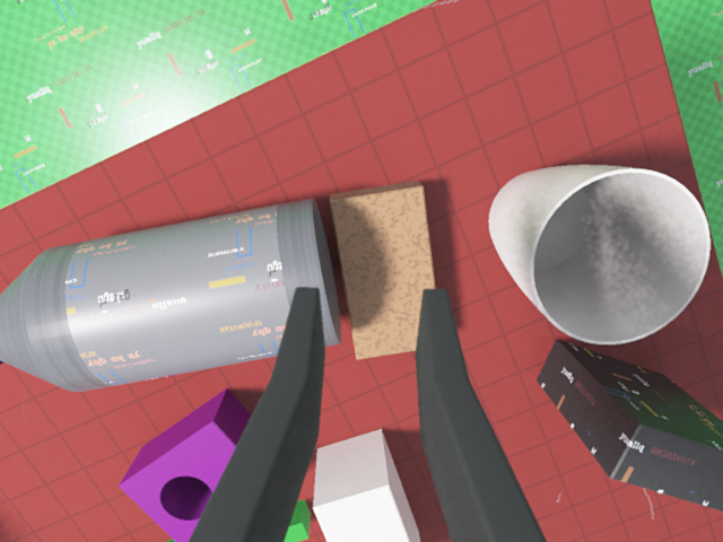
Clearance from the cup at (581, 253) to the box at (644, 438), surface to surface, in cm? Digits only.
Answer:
3.6
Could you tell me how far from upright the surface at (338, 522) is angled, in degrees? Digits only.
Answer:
90
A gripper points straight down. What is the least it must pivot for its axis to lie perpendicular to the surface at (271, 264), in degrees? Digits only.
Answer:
27
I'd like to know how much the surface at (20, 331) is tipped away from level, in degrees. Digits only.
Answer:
33
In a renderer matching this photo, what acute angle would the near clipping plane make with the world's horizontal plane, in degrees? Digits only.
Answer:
16
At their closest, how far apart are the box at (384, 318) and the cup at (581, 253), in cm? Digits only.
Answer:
3.0
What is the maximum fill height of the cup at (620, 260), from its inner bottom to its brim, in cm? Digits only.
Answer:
7.7
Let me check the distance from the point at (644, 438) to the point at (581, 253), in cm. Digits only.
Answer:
9.4
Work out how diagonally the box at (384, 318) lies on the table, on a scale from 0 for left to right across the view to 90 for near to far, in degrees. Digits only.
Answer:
81
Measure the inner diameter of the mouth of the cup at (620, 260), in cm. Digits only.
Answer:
6.3
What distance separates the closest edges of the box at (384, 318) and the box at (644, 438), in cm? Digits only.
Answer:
6.5
